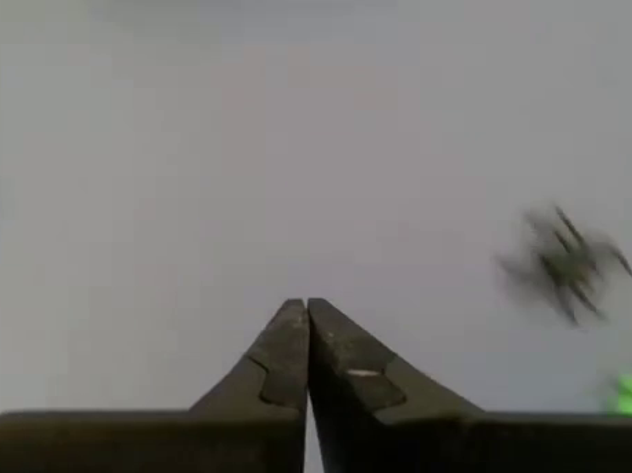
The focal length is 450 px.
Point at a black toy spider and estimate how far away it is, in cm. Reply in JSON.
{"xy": [573, 259], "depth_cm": 13.5}
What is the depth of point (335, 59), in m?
0.155
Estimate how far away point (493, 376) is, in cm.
13.5
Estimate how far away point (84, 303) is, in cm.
16.1
